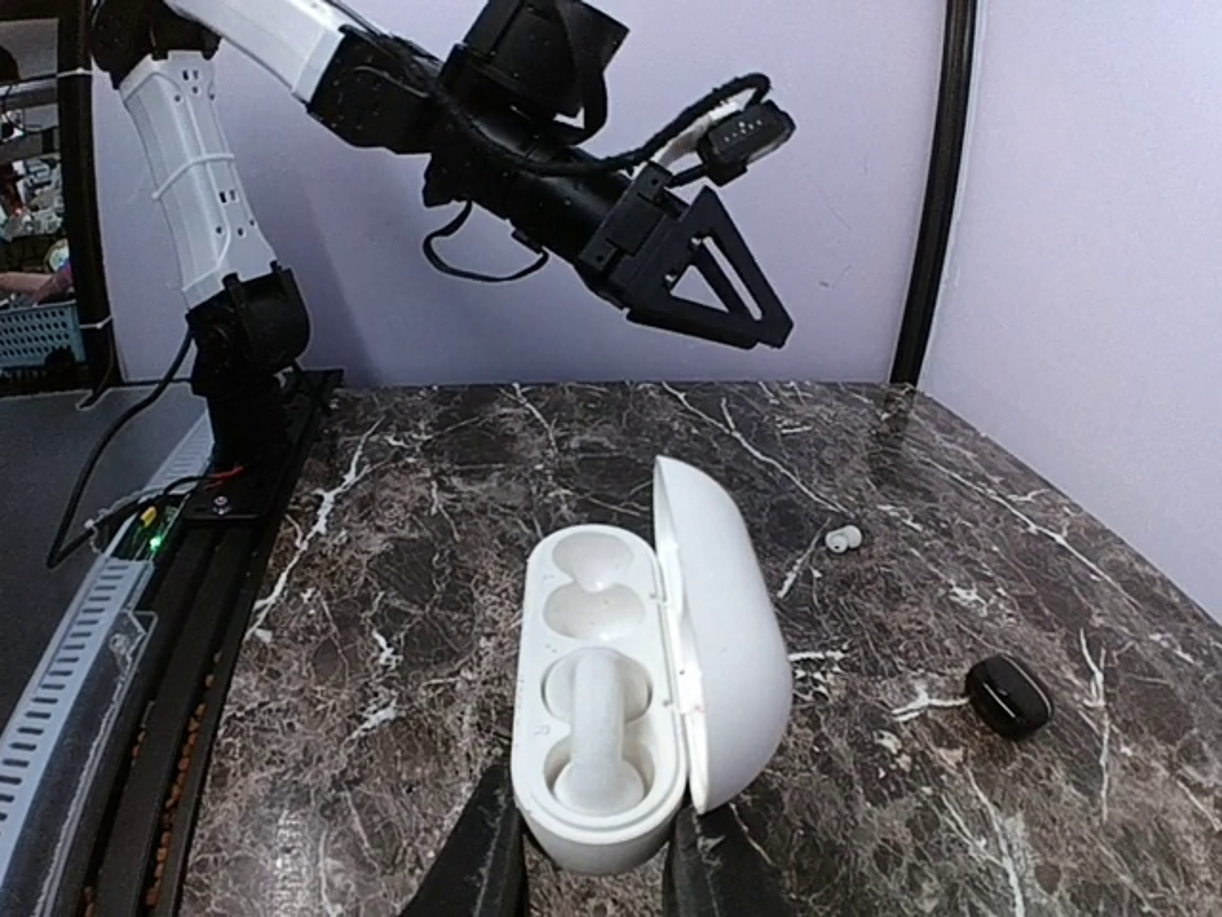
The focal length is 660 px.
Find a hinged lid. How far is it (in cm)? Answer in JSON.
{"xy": [728, 648], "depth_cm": 8.0}
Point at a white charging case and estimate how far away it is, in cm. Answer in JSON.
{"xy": [655, 688], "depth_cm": 8.8}
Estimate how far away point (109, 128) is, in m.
0.504
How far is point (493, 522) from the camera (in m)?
0.447
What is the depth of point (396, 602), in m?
0.364
